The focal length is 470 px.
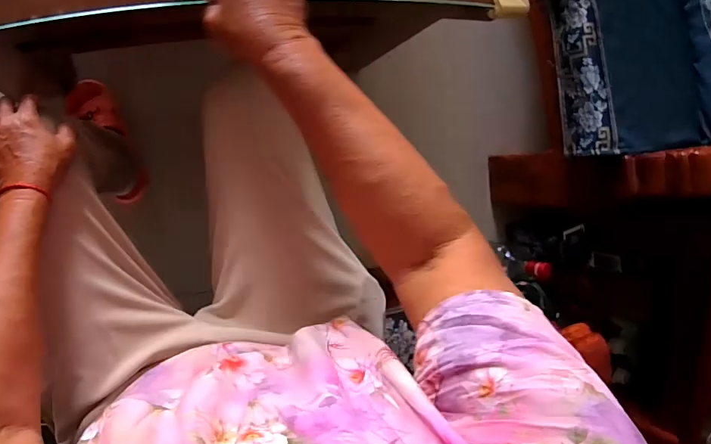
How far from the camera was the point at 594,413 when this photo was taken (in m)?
0.207

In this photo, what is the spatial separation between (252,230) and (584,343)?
0.414 m

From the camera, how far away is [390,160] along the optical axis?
0.336 m

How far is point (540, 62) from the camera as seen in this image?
0.925 m

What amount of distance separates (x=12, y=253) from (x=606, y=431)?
1.372 feet

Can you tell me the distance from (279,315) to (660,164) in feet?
2.227

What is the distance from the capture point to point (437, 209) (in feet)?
1.106

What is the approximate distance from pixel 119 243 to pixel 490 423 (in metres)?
0.384

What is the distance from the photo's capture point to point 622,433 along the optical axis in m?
0.193

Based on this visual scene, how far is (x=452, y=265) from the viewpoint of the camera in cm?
32.6

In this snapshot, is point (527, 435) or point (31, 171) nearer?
point (527, 435)

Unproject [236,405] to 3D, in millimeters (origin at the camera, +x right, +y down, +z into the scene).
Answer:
(-87, 143, 331)

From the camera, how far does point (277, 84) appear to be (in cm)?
34.1

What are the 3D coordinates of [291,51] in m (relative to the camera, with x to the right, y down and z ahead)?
(-0.048, -0.131, 0.340)

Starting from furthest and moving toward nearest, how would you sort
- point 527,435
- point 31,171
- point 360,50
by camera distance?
point 360,50, point 31,171, point 527,435

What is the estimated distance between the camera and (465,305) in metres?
0.294

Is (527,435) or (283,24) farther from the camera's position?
(283,24)

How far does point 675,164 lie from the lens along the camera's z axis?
0.654 metres

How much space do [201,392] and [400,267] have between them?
17.5 centimetres

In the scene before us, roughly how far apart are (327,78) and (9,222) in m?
0.289

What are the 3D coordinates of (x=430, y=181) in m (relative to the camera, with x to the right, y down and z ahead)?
(0.056, -0.029, 0.340)

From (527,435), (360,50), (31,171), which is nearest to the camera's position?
(527,435)
